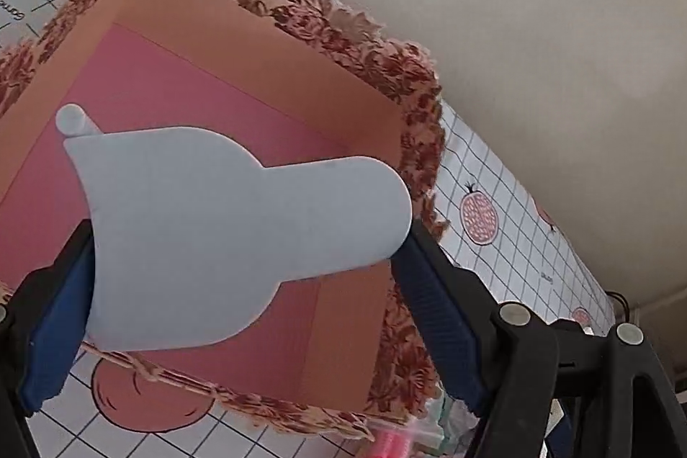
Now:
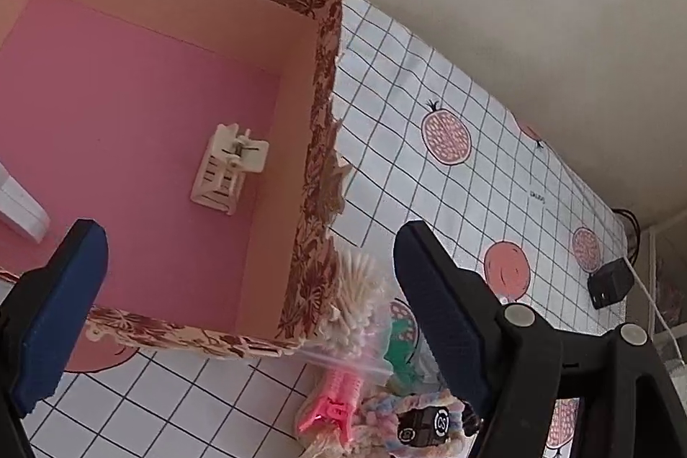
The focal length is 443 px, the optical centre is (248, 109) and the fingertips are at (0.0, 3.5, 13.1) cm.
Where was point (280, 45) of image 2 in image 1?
[358, 122]
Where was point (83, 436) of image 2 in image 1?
out of view
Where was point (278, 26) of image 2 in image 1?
[361, 104]
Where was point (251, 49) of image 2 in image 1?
[327, 120]
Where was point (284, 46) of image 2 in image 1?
[362, 124]
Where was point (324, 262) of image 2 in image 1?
[424, 348]
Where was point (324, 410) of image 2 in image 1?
out of view
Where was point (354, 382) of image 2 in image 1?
[403, 443]
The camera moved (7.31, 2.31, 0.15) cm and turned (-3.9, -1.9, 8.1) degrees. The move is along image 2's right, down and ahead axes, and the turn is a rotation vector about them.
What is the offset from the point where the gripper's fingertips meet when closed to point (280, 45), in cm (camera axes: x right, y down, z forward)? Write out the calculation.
In image 1: (358, 122)
Lens distortion: small
With the camera's turn undone = (358, 122) rotated by (3.9, 1.9, -8.1) degrees = (372, 75)
Parallax in x = 372 - 280 = 92 px
Pixels from centre = 372 - 248 = 124 px
Depth = (focal length * move right - pixels from centre * move ahead) / parallax = (443 * 7.31 - 124 * 0.15) / 92 = (3238.33 - 18.6) / 92 = 3219.73 / 92 = 35.0 cm
Right of the camera = (x - centre x) * depth / focal length = (280 - 248) * 35.0 / 443 = 2.5 cm
Down from the camera = (y - centre y) * depth / focal length = (45 - 109) * 35.0 / 443 = -5.1 cm
From the fingertips = (right, down, depth) - fingertips = (2.5, -5.1, 35.0) - (0.0, 3.5, 13.1) = (2.5, -8.6, 21.9) cm
Would closing now pinch that exact spot? no
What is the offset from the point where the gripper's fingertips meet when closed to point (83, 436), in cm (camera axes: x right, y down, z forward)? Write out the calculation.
In image 1: out of view, so can't triangulate
Estimated depth: about 18.8 cm
Right of the camera: about -9.4 cm
Down from the camera: about 18.6 cm
From the fingertips = (right, down, depth) - fingertips = (-9.4, 18.6, 18.8) - (0.0, 3.5, 13.1) = (-9.4, 15.1, 5.7) cm
Would closing now pinch that exact spot? no
